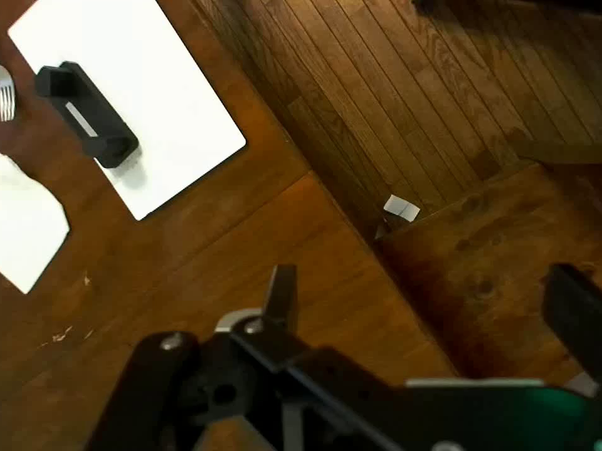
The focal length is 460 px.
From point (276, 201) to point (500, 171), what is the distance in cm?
89.5

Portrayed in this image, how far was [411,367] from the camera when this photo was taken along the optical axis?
603 millimetres

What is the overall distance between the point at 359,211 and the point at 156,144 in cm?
83.9

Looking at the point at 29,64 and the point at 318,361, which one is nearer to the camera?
the point at 318,361

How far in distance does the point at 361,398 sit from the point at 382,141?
4.264 feet

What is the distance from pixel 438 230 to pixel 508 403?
0.847 metres

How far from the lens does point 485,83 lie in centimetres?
123.2

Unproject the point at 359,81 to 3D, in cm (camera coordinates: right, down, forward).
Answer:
(16.8, -41.6, 131.9)

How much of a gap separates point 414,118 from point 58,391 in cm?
105.6

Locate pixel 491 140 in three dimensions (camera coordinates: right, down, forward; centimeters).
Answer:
(53.4, -23.9, 125.7)

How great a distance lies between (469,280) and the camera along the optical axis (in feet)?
2.965

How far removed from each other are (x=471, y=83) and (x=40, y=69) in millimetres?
1039

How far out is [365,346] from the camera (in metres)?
0.614

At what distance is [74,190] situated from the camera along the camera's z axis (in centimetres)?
68.7

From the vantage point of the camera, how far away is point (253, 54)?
139.0 cm

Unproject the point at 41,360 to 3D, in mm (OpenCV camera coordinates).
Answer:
(-417, 219, 777)

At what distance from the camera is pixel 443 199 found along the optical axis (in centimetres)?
131.8

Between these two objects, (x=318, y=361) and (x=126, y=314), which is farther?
(x=126, y=314)

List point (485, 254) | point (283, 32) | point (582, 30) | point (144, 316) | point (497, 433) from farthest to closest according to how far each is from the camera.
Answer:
point (283, 32) > point (582, 30) > point (485, 254) > point (144, 316) > point (497, 433)

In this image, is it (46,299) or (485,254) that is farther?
(485,254)

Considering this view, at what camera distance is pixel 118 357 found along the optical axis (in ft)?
2.397

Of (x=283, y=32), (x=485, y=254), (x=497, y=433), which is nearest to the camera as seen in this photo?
(x=497, y=433)

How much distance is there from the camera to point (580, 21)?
44.97 inches
